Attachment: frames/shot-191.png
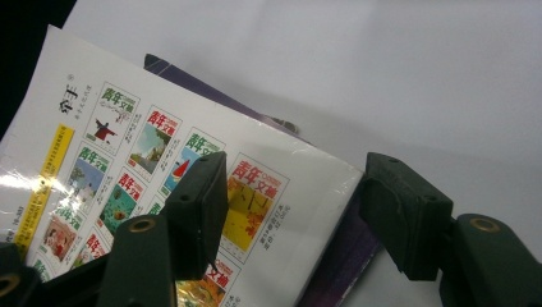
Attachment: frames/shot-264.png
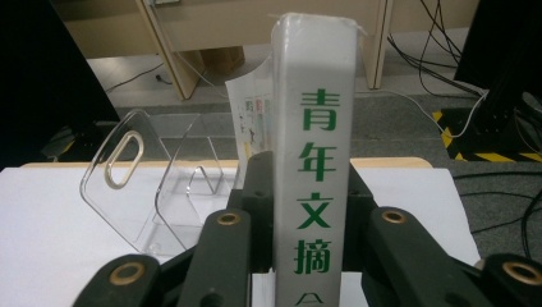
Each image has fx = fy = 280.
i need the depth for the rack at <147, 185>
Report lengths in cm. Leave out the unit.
39.3
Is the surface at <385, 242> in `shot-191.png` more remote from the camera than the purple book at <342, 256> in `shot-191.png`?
No
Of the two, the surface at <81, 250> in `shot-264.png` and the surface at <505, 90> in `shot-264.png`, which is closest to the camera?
surface at <81, 250> in `shot-264.png`
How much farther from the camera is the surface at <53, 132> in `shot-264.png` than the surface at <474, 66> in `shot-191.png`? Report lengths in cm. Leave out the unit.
142.4
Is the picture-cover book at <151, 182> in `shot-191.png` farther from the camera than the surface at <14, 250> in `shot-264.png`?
No
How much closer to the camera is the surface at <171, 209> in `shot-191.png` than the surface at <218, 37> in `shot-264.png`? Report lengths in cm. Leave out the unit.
144.1
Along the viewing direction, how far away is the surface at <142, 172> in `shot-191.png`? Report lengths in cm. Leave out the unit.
14.0
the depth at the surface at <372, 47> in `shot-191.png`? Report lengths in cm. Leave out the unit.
13.8
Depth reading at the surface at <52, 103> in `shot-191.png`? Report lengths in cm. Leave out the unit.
17.0
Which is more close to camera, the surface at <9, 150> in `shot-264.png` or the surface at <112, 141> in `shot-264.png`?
surface at <112, 141> in `shot-264.png`
